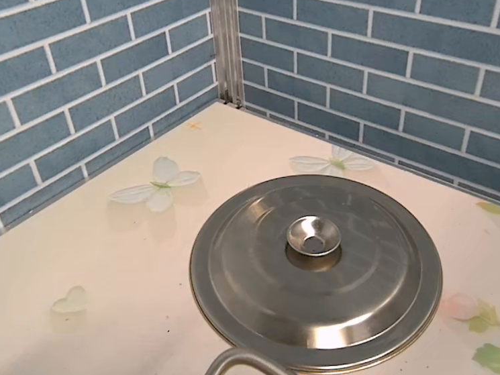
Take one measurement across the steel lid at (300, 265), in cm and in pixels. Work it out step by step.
True size ≈ 25.4 cm
Endpoints: (202, 227), (431, 316)
Apparent size = √((431 - 202)² + (316 - 227)²) = 246 px
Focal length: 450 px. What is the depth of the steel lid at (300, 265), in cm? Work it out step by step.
Distance = focal length × true size / apparent size = 450 × 25.4 / 246 = 46.5 cm
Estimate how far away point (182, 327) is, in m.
0.425
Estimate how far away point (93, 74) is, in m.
0.582
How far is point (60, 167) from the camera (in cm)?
58.8
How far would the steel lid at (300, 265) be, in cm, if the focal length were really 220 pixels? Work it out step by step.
Distance = focal length × true size / apparent size = 220 × 25.4 / 246 = 22.7 cm
